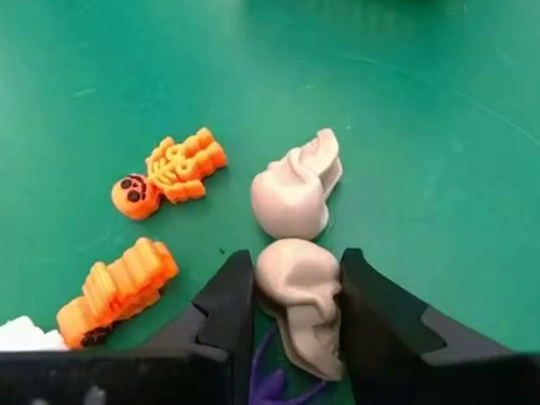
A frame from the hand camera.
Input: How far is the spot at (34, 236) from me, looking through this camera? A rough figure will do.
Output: 12 cm
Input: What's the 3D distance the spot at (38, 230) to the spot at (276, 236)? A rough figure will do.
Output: 8 cm
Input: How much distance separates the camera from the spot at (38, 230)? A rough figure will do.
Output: 12 cm
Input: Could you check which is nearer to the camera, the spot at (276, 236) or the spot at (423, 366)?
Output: the spot at (423, 366)
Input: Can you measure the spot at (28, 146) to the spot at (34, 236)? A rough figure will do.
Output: 3 cm
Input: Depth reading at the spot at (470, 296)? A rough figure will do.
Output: 10 cm
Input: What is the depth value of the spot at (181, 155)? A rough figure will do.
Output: 11 cm
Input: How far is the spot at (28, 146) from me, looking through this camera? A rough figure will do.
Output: 13 cm
